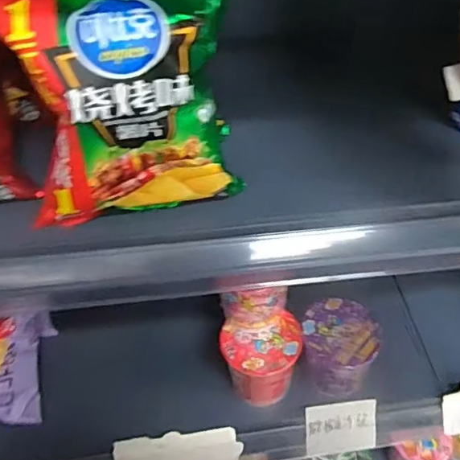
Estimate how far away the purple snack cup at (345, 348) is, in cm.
63.3
